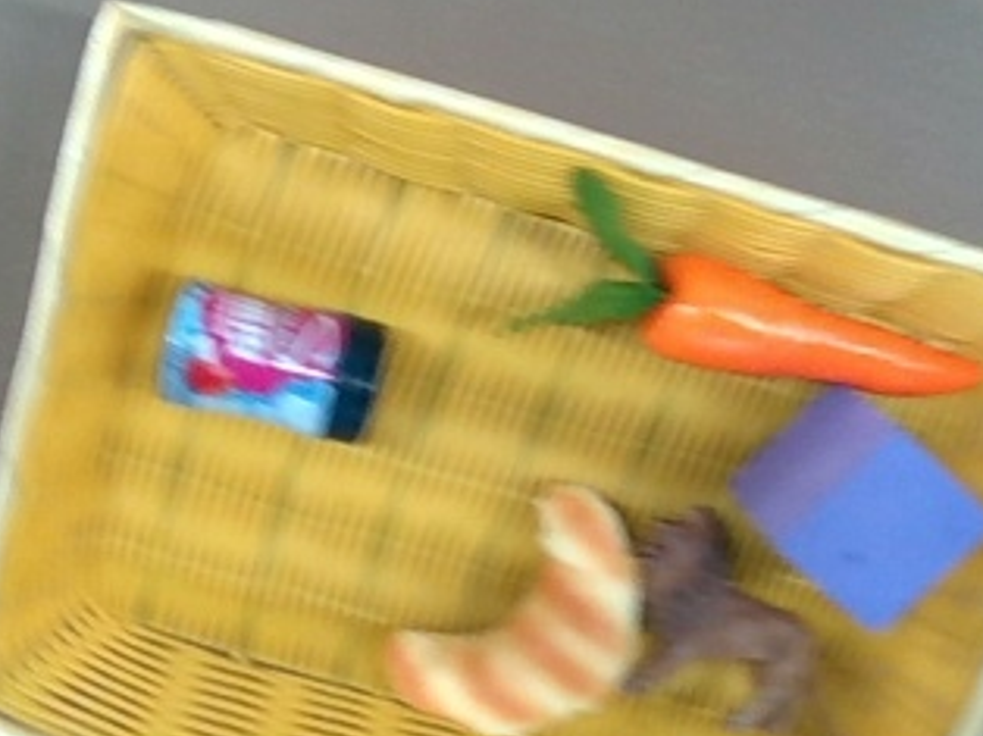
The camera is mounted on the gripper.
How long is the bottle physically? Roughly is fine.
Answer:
8cm.
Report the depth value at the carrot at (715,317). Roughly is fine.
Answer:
45cm.
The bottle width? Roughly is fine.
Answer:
4cm.
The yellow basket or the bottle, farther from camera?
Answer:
The yellow basket.
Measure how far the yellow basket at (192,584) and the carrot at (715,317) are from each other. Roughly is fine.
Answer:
24cm.
